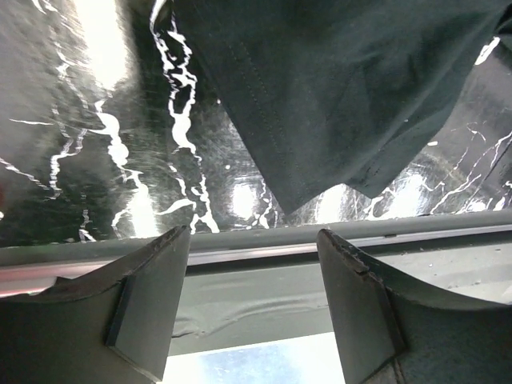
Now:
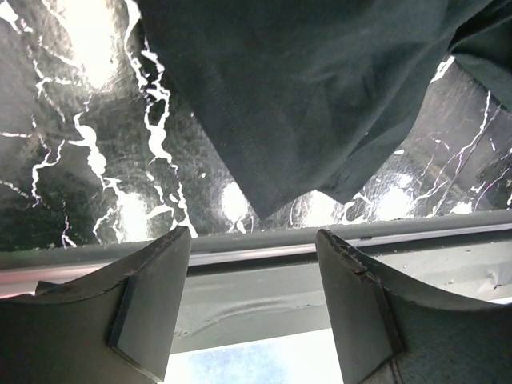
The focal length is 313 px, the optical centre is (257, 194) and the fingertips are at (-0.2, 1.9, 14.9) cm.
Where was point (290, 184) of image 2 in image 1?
[317, 177]
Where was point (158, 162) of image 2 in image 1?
[182, 153]
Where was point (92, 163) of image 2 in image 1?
[113, 153]
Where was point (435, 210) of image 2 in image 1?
[466, 206]
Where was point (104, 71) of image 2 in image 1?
[128, 54]
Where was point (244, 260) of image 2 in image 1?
[264, 257]
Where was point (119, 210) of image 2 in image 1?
[139, 203]
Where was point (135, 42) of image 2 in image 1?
[163, 23]
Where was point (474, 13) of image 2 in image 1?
out of view
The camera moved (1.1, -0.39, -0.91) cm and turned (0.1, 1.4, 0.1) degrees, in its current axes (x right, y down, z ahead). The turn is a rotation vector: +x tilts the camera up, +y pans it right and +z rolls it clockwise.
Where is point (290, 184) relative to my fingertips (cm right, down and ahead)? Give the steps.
Match in image 1: (317, 177)
Lens distortion: small
Corrected for the turn = (317, 177) rotated by (-0.1, -1.4, -0.1) degrees = (309, 178)
Disparity in x = 309 - 290 = 19 px
Pixels from centre = 309 - 257 = 52 px
Depth = (focal length * move right - pixels from centre * move ahead) / disparity = (313 * 1.1 - 52 * (-0.91)) / 19 = (344.3 - (-47.32)) / 19 = 391.62 / 19 = 20.6 cm
Right of the camera = (x - centre x) * depth / focal length = (290 - 257) * 20.6 / 313 = 2.2 cm
Down from the camera = (y - centre y) * depth / focal length = (184 - 194) * 20.6 / 313 = -0.7 cm
From the fingertips = (right, down, depth) - fingertips = (2.2, -0.7, 20.6) - (-0.2, 1.9, 14.9) = (2.4, -2.6, 5.7) cm
Between the fingers? no
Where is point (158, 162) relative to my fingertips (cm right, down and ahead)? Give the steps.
Match in image 1: (182, 153)
Lens distortion: small
Corrected for the turn = (182, 153) rotated by (-0.1, -1.4, -0.1) degrees = (174, 153)
Disparity in x = 174 - 158 = 16 px
Pixels from centre = 174 - 257 = -83 px
Depth = (focal length * move right - pixels from centre * move ahead) / disparity = (313 * 1.1 - (-83) * (-0.91)) / 16 = (344.3 - 75.53) / 16 = 268.77 / 16 = 16.8 cm
Right of the camera = (x - centre x) * depth / focal length = (158 - 257) * 16.8 / 313 = -5.3 cm
Down from the camera = (y - centre y) * depth / focal length = (162 - 194) * 16.8 / 313 = -1.7 cm
From the fingertips = (right, down, depth) - fingertips = (-5.3, -1.7, 16.8) - (-0.2, 1.9, 14.9) = (-5.1, -3.6, 1.9) cm
Between the fingers? no
